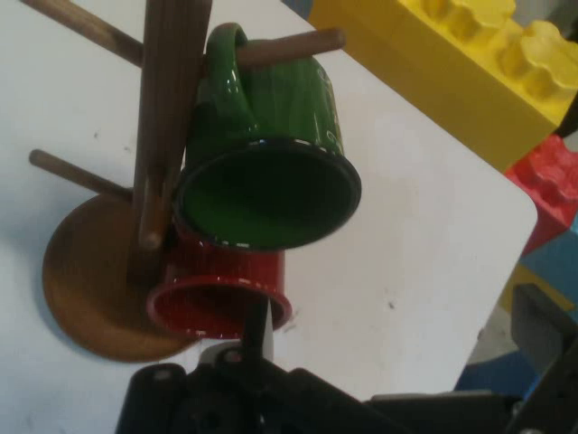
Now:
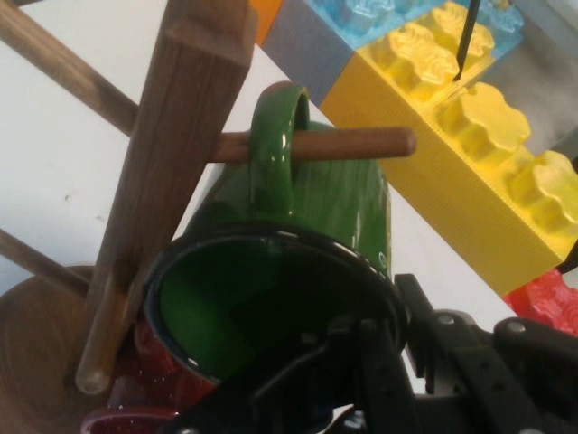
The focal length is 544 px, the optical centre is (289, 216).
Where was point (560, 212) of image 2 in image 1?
[550, 79]
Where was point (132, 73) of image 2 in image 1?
[127, 15]
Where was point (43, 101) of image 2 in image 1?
[56, 54]
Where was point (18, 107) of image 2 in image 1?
[36, 63]
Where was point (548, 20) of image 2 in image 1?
out of view
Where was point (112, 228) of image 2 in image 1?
[141, 140]
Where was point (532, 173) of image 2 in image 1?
[520, 45]
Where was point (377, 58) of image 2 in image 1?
out of view
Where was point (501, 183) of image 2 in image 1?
[492, 61]
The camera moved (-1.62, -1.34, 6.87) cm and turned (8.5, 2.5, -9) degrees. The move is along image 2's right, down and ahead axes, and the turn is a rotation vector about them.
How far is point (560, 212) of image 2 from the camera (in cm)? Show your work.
Match in image 1: (550, 79)
Lens distortion: small
Without the rotation = (550, 79) rotated by (-8.5, -2.5, 9) degrees = (528, 202)
Shift in x = 528 - 560 = -32 px
Pixels from centre = 528 - 289 = 239 px
Depth = (focal length * move right - pixels from centre * move ahead) / shift = (544 * (-1.62) - 239 * 6.87) / (-32) = (-881.28 - 1641.93) / (-32) = -2523.21 / (-32) = 78.9 cm
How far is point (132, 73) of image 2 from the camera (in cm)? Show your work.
Match in image 1: (127, 15)
Lens distortion: small
Without the rotation = (127, 15) rotated by (-8.5, -2.5, 9) degrees = (135, 77)
Shift in y = 77 - 73 = 4 px, too small to triangulate
Depth ≈ 51.8 cm
